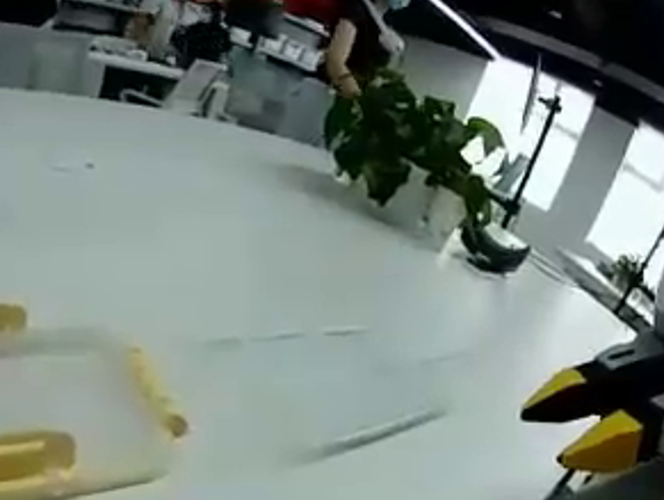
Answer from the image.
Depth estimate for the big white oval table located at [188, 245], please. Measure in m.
It's 0.457 m away.
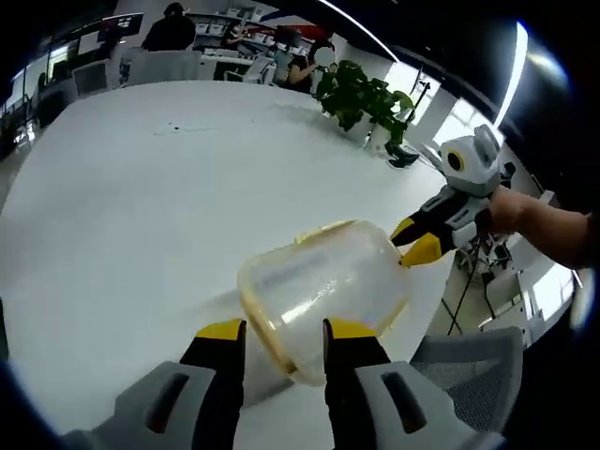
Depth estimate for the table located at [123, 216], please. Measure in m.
It's 0.185 m away.
